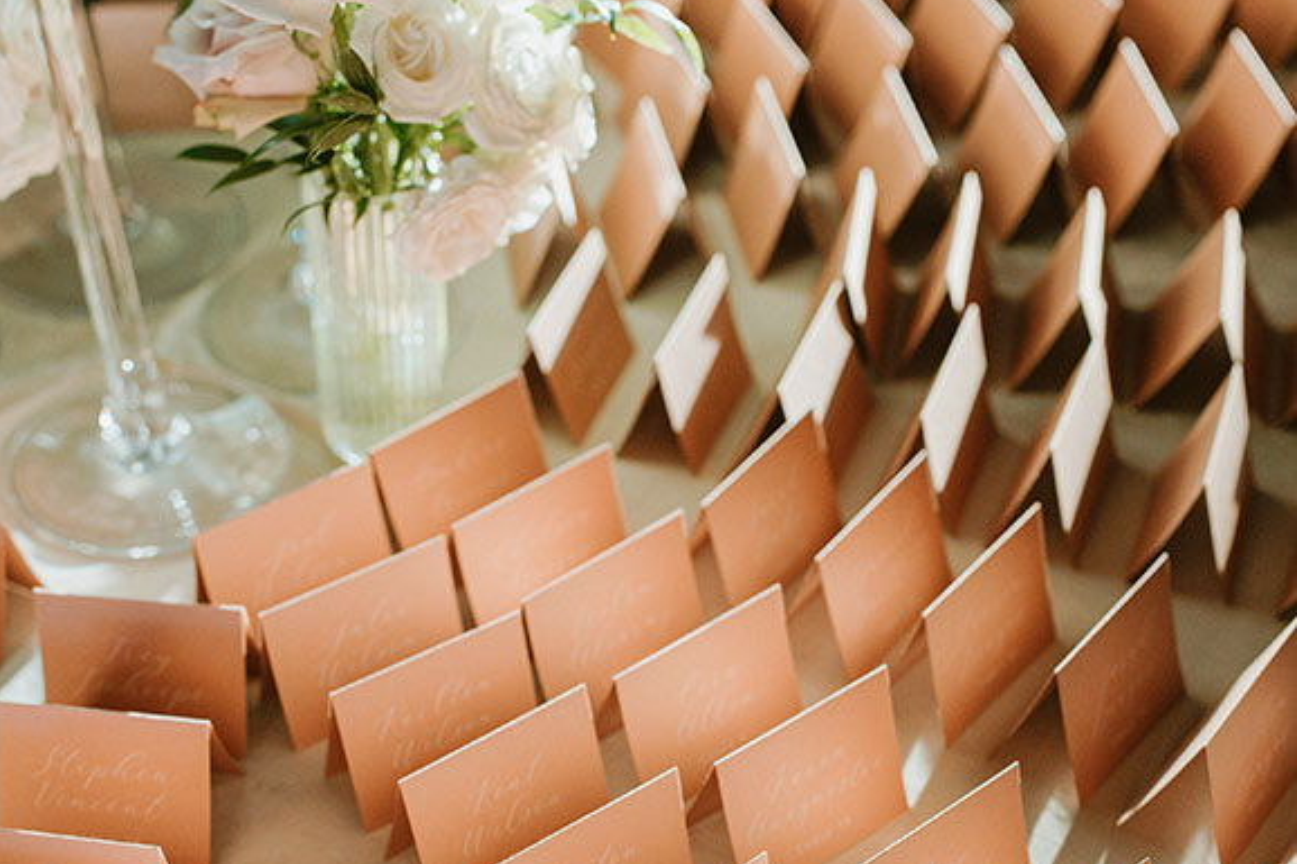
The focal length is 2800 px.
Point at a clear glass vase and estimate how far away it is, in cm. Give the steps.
Position in the image: (371, 326)
Opposite edges: (348, 200), (382, 438)
Apparent size = sqrt((382 - 348)^2 + (438 - 200)^2) = 240 px
Physical size ≈ 10.0 cm
Distance = focal length * physical size / apparent size = 2800 * 10.0 / 240 = 116.7 cm
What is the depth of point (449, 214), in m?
1.024
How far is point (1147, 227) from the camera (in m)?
1.338
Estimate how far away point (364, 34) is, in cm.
96.4
